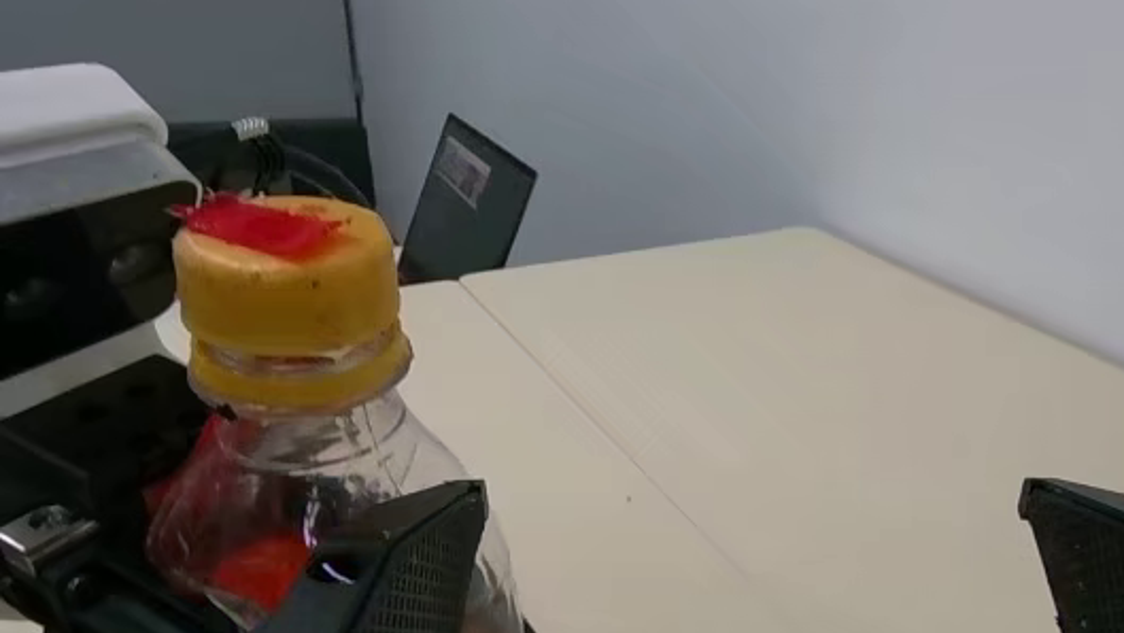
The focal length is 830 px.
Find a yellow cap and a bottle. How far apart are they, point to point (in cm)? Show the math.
Yellow cap: pixel (251, 302), depth ≈ 9.8 cm
Bottle: pixel (300, 355), depth ≈ 10.4 cm
Difference across the image ≈ 0.7 cm
Depth difference = 10.4 - 9.8 = 0.6 cm
Total distance = sqrt(difference across the image^2 + depth difference^2) = sqrt(0.7^2 + 0.6^2) = 0.9 cm
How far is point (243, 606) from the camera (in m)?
0.12
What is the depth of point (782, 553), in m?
0.41
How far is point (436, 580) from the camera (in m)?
0.09
